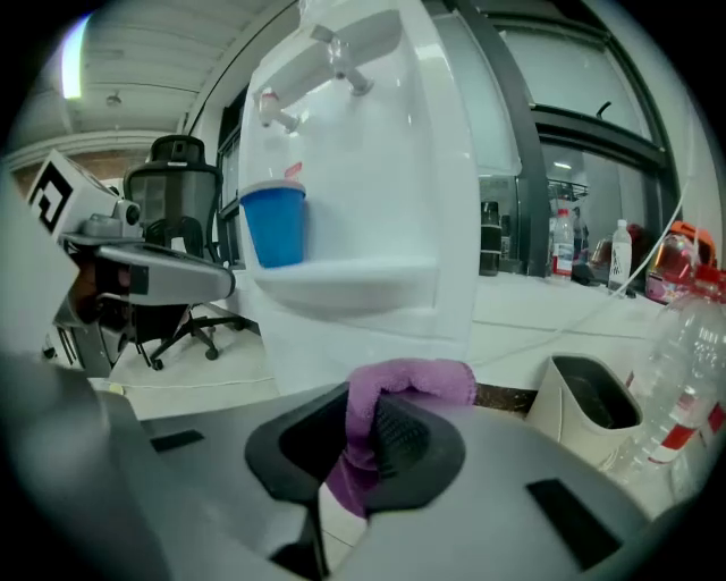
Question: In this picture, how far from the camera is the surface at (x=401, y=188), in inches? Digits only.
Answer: 5.1

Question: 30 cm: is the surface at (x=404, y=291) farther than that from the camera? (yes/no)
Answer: No

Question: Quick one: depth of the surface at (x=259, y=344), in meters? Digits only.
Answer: 0.869

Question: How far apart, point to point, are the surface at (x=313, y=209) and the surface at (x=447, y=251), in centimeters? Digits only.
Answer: 15.2

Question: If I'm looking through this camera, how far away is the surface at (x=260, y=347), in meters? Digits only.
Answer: 0.836

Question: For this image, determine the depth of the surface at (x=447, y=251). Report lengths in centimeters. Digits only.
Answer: 10.5

